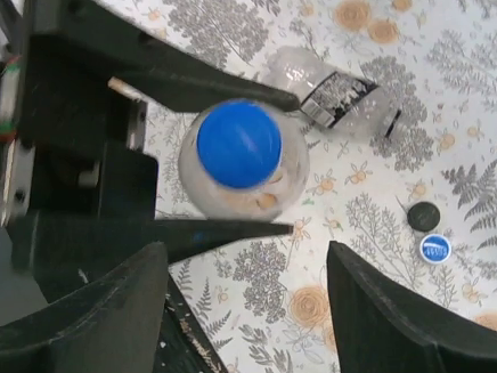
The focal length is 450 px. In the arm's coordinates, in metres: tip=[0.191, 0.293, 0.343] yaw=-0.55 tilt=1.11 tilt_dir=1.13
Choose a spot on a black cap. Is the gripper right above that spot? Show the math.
Black cap: at (422, 215)
Where the gripper would land: (320, 284)
Offset right in the picture: about 0.103 m
Offset up in the picture: about 0.065 m
Picture right, in the arm's axes = (cos(yaw), sin(yaw)) = (cos(-0.55), sin(-0.55)) = (0.853, -0.523)
Picture up, in the arm's axes = (-sin(yaw), cos(yaw)) = (0.523, 0.853)
Move = offset right * picture right + offset up * picture up = 0.103 * (0.853, -0.523) + 0.065 * (0.523, 0.853) = (0.122, 0.002) m
Target = tip + move = (0.191, 0.293) + (0.122, 0.002) = (0.313, 0.295) m
Length of the move = sqrt(0.122^2 + 0.002^2) = 0.122 m
Lined up (within 0.02 m)? 0.122 >= 0.02, so no
